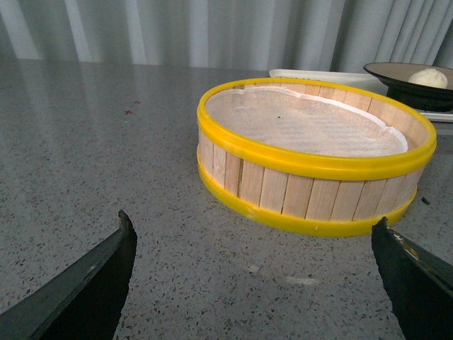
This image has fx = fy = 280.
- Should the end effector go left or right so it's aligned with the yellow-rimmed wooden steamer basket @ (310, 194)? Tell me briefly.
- Should be right.
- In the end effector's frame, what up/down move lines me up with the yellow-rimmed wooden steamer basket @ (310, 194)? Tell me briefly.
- It's 3.9 cm down.
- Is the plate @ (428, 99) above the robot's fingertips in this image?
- Yes.
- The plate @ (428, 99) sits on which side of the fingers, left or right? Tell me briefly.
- I'd say right.
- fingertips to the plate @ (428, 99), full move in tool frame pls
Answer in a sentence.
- It's 28.9 cm right, 4.1 cm down and 33.3 cm forward in the gripper's frame.
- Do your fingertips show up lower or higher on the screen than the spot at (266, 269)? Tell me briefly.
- The fingertips are higher in the picture.
